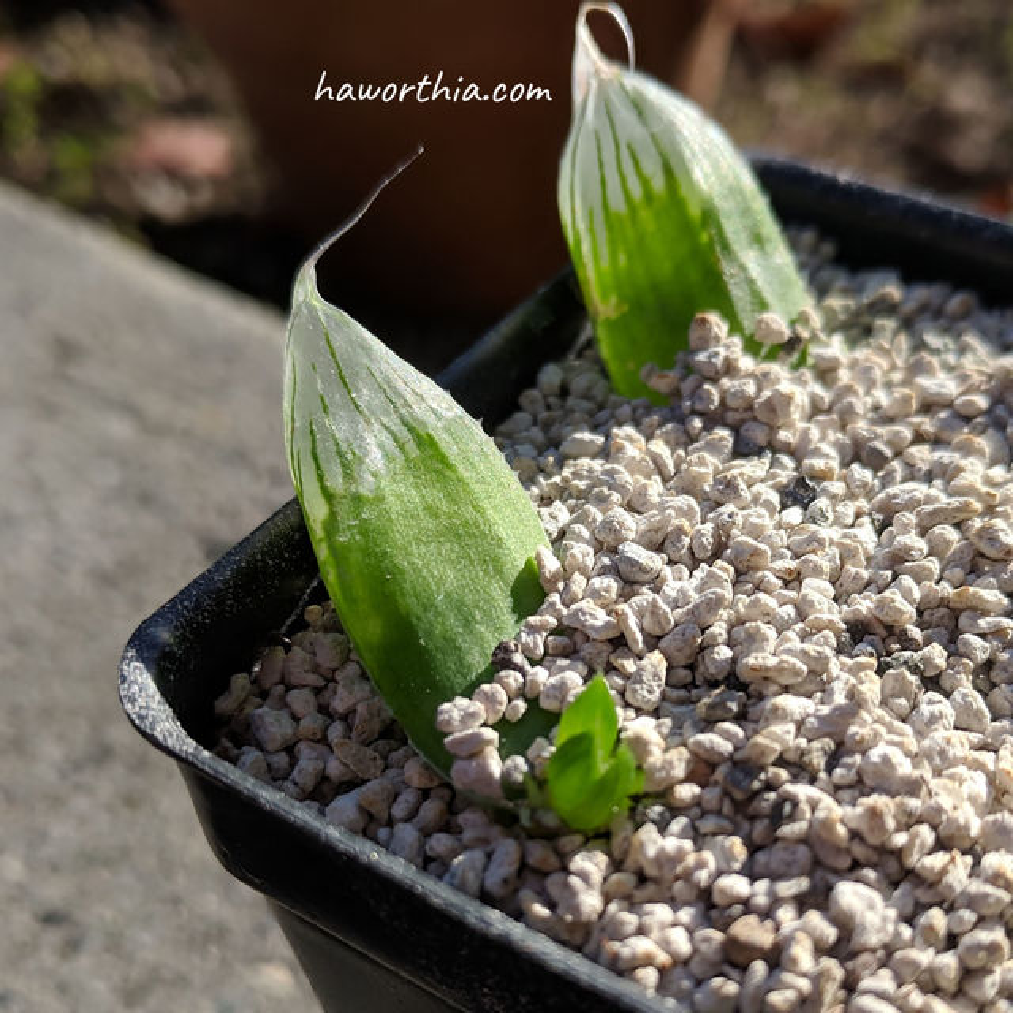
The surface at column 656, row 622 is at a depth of 6 in.
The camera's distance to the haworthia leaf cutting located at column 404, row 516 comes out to 6 in.
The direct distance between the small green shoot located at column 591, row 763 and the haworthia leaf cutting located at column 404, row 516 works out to 1 in.
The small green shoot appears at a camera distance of 6 in.
